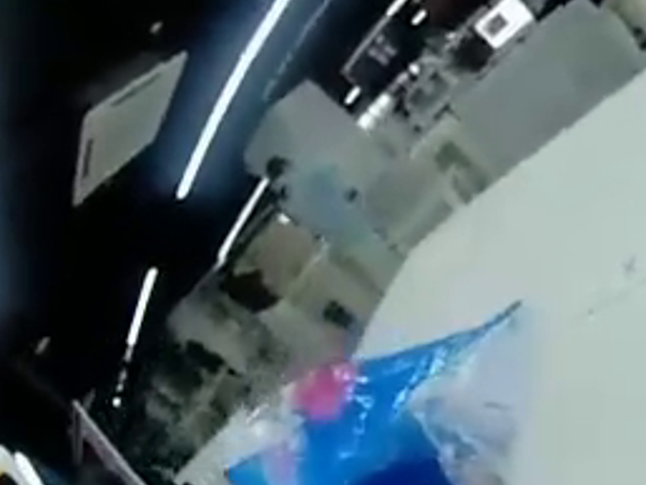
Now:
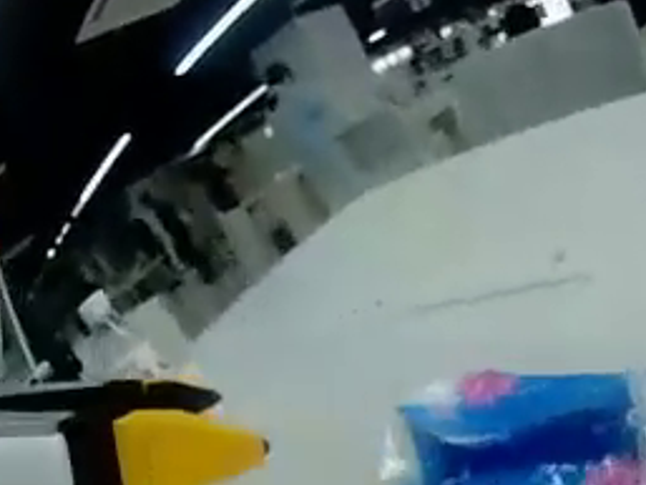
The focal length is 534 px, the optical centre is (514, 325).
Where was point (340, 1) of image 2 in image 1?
[307, 76]
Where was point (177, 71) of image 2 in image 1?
[178, 196]
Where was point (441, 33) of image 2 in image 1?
[412, 72]
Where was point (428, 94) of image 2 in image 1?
[425, 135]
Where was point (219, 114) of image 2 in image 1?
[232, 221]
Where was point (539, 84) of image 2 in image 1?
[534, 97]
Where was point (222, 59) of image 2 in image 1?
[217, 170]
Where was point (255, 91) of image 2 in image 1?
[257, 188]
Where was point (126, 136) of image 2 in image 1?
[152, 271]
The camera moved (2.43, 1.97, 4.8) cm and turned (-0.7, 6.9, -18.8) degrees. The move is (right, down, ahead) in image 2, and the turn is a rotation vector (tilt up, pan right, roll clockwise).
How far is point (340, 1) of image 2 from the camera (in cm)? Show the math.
Match in image 1: (307, 76)
Lens distortion: too large to triangulate
Depth ≈ 414.2 cm
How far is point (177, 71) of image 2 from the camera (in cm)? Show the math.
Match in image 1: (178, 196)
Lens distortion: too large to triangulate
Depth ≈ 387.0 cm
